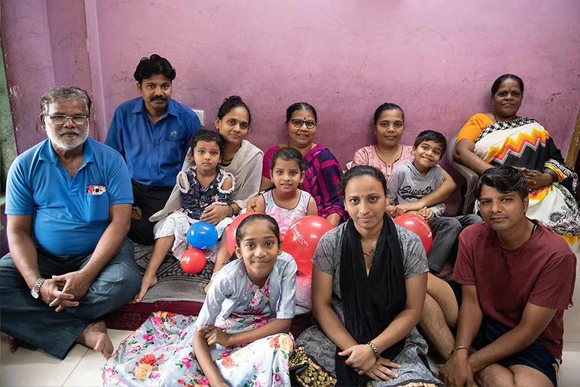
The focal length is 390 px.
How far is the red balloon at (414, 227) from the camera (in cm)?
256.8
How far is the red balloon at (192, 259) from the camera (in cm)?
255.3
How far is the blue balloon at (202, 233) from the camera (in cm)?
256.6
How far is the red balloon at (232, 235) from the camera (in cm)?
256.8
